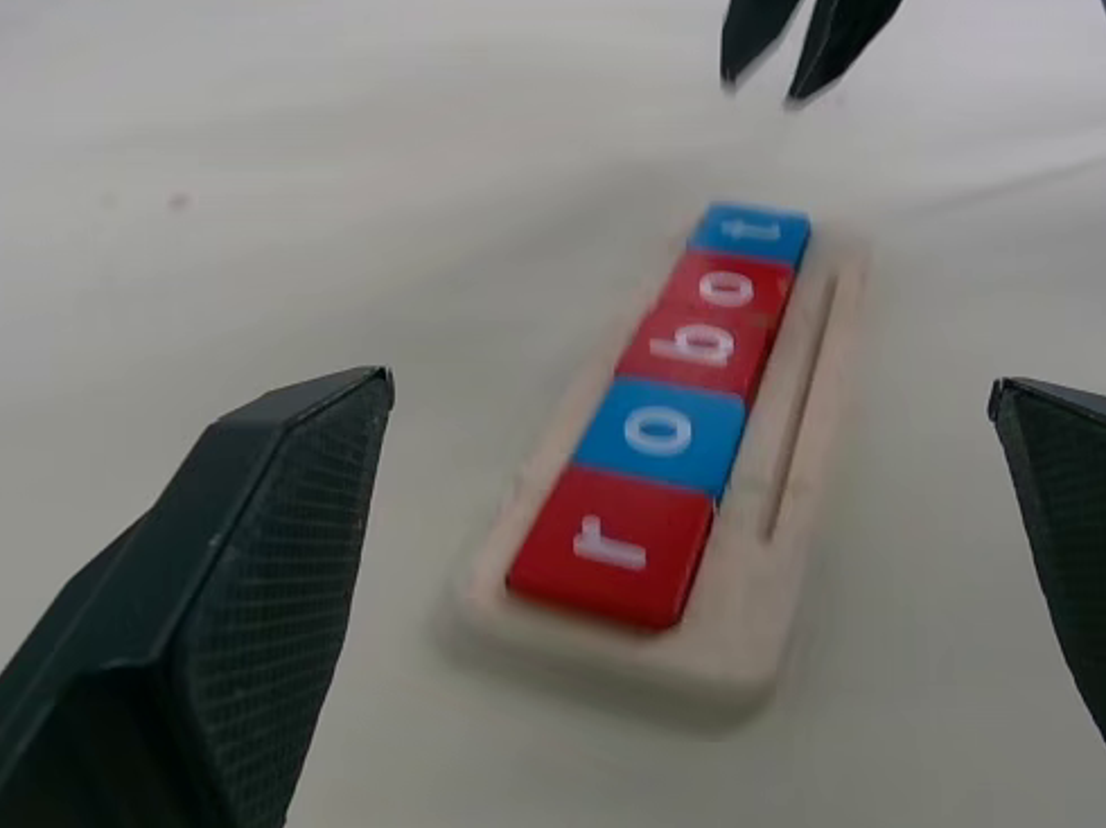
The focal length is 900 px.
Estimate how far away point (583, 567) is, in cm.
14.9
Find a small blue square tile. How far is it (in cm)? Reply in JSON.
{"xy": [664, 434], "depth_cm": 17.5}
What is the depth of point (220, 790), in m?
0.061
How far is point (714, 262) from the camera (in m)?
0.236
